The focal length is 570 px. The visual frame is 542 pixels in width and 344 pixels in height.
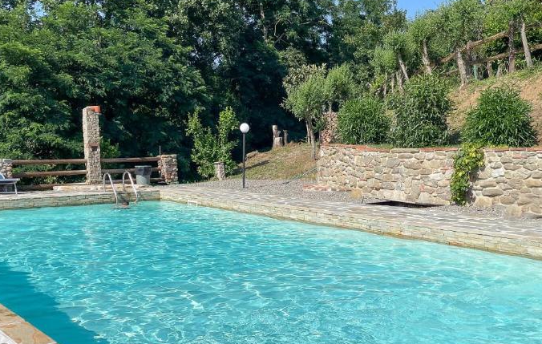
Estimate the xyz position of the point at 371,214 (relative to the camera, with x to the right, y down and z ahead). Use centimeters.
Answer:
(183, 77, 1033)

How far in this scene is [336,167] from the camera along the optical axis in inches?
576

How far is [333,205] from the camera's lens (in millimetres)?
11700

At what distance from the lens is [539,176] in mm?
9848

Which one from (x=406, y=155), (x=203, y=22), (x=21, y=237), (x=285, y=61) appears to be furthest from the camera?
(x=285, y=61)

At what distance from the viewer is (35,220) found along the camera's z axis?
12.2 metres

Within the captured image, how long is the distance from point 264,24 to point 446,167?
21.4 m

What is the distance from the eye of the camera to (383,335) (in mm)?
5268

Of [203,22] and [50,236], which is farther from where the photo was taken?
[203,22]

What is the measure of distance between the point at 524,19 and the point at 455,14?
190cm

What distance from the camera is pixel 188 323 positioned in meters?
5.65

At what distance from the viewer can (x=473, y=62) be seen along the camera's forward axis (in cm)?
1650

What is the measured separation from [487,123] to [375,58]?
9225 millimetres

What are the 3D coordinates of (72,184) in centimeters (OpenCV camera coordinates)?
(-577, 36, 1694)

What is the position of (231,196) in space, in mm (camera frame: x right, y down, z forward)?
(-950, 583, 13858)

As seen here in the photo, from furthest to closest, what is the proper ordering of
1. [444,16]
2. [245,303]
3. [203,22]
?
[203,22], [444,16], [245,303]

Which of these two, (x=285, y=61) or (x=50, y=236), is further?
(x=285, y=61)

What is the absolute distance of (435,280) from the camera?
6.97 metres

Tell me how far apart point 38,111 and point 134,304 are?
13.3 m

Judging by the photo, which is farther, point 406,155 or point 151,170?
point 151,170

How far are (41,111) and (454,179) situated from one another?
12.7 meters

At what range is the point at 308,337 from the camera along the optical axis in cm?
525

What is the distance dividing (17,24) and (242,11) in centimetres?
1344
